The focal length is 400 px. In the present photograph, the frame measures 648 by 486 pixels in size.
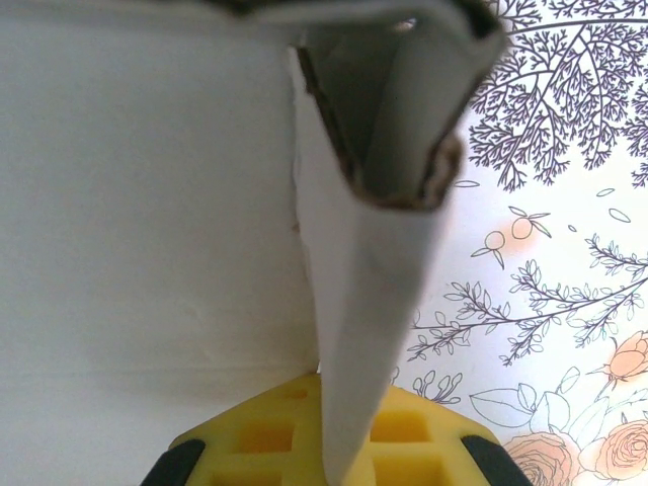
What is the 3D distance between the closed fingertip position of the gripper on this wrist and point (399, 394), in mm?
21

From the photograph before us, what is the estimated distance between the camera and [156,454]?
0.11m

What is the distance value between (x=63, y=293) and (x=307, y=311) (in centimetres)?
6.2

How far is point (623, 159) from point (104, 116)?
0.14 meters

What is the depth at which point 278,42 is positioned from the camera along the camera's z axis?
0.298 feet

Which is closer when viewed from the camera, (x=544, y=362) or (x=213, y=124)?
(x=213, y=124)

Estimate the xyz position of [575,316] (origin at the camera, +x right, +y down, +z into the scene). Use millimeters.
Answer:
(81, 24, 127)

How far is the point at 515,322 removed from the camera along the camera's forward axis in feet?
0.41

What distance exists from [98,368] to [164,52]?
8.1 centimetres

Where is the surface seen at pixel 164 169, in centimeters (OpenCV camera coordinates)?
(-3.9, -1.8, 9.5)

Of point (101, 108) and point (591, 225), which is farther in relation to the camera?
point (591, 225)

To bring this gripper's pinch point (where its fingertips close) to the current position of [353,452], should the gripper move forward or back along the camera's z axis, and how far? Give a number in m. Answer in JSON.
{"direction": "back", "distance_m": 0.035}

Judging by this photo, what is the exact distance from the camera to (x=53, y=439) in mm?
107

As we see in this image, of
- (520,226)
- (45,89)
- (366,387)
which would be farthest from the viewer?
(520,226)

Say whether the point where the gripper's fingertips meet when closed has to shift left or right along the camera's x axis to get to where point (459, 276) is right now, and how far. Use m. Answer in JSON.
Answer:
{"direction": "right", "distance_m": 0.038}

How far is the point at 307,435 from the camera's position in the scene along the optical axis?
0.215ft

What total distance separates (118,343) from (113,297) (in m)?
0.01

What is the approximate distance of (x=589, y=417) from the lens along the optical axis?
5.44 inches

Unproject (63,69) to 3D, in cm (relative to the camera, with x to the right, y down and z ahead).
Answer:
(-5.9, -3.9, 8.8)

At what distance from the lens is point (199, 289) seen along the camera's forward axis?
0.10 m

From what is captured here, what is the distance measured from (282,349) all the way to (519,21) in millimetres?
108

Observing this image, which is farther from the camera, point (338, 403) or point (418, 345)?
point (418, 345)

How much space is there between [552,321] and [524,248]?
28 mm

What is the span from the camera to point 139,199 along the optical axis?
0.10m

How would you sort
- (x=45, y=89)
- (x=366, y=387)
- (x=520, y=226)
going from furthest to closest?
1. (x=520, y=226)
2. (x=45, y=89)
3. (x=366, y=387)

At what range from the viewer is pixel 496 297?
0.396 feet

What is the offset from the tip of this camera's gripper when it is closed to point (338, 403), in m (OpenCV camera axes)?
(0.001, -0.010, -0.029)
